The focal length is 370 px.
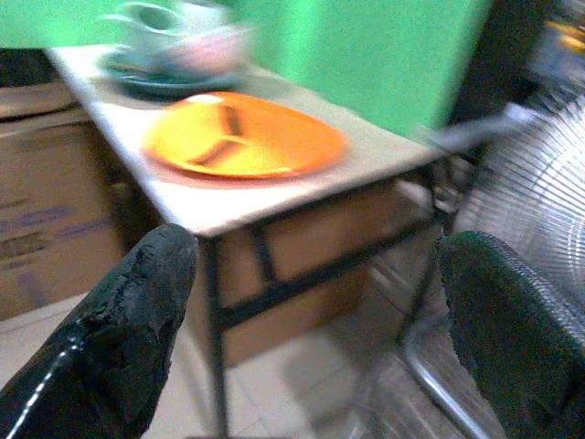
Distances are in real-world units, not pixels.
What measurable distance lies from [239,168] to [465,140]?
29.6 cm

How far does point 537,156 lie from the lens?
0.385 meters

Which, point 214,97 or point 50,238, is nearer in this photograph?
point 214,97

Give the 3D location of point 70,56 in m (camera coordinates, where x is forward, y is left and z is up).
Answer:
(0.658, 0.395, 0.286)

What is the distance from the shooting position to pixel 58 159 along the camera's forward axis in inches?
32.57

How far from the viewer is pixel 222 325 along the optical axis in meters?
0.439

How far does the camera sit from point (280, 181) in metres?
0.358

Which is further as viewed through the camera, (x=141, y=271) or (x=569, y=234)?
(x=569, y=234)

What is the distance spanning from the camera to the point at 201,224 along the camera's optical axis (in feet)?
0.953

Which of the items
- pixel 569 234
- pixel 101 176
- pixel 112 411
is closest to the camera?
pixel 112 411

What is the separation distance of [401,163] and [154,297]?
39.5 centimetres

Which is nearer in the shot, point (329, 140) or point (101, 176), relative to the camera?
point (329, 140)

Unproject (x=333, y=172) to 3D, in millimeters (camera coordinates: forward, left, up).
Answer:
(386, -43, 46)

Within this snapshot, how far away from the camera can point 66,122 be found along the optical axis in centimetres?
81.9

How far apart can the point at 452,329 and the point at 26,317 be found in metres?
1.153

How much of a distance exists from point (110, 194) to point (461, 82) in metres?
0.818

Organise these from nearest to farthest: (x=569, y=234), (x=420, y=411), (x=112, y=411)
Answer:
(x=112, y=411), (x=569, y=234), (x=420, y=411)

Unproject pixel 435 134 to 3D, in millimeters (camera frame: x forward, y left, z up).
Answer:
(449, -176, 99)

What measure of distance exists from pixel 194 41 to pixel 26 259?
2.446 feet

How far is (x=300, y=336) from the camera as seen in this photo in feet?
3.163

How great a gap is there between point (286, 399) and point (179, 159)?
0.680 meters

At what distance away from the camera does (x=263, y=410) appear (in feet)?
2.693

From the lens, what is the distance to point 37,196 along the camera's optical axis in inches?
32.92
